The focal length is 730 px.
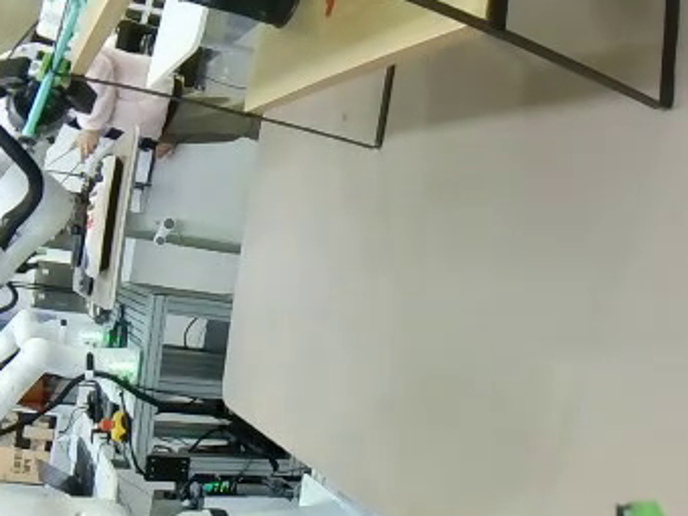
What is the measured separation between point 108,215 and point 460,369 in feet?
5.718

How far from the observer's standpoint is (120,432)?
2.283 meters

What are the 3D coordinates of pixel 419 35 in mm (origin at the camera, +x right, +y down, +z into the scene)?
(45, -138, 436)

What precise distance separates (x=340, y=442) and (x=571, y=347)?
1.169 ft

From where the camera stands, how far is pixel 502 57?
2.053 feet

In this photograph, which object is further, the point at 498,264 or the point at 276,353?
the point at 276,353

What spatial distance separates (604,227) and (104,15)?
1.226ft

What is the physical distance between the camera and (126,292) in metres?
2.455

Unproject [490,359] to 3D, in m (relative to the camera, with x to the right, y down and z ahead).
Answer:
(0.120, 0.082, 0.584)

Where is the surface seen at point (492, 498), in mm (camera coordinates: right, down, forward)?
(118, 192, 551)

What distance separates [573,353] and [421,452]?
207 millimetres

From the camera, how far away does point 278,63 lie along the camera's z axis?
660mm

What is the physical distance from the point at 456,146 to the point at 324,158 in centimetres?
29.0

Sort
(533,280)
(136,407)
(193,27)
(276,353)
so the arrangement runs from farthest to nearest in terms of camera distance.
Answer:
(136,407) > (193,27) > (276,353) > (533,280)

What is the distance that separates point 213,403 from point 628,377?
7.304 feet

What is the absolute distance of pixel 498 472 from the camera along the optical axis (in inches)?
21.75

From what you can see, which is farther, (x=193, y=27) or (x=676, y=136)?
(x=193, y=27)

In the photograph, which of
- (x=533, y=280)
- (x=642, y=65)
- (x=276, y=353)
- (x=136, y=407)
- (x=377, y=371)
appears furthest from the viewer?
(x=136, y=407)

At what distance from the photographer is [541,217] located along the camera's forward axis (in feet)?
1.819

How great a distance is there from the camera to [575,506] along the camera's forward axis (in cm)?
47.2

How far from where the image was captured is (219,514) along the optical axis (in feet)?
3.112

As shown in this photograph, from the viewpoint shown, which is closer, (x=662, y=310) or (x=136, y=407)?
(x=662, y=310)

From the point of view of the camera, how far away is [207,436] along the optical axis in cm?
262.6
